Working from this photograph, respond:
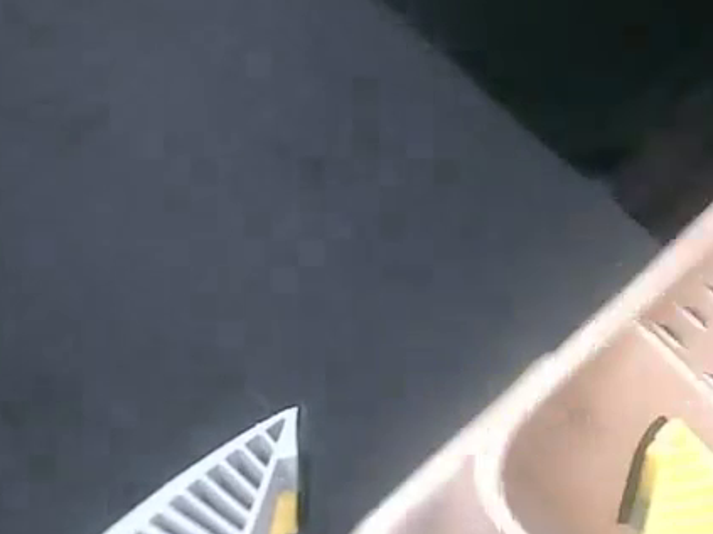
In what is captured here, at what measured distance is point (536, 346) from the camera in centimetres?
33.4

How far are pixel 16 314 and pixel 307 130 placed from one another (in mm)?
143

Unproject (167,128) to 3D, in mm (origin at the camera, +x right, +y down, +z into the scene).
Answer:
(-80, -58, 333)

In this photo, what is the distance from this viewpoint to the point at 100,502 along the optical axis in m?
0.269

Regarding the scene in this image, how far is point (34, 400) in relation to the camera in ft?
0.913

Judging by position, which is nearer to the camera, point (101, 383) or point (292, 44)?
point (101, 383)

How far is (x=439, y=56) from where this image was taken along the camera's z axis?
0.379 meters

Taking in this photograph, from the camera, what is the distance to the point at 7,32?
1.095 ft

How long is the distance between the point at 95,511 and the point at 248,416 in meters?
0.062

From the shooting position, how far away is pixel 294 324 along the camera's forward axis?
313 millimetres

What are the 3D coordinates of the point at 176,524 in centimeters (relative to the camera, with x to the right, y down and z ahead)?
(-2.3, 3.3, 9.8)

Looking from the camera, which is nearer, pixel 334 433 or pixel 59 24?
pixel 334 433

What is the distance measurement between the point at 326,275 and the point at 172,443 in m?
0.092

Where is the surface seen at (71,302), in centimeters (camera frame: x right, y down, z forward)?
(-10.8, 1.4, 29.5)

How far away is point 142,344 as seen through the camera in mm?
295

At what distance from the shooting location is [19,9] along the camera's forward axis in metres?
0.339

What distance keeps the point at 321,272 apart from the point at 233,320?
43mm

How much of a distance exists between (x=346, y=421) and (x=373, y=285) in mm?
61

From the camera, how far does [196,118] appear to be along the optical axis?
0.338 metres

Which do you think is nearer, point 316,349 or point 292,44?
point 316,349

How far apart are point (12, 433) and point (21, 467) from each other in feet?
0.041
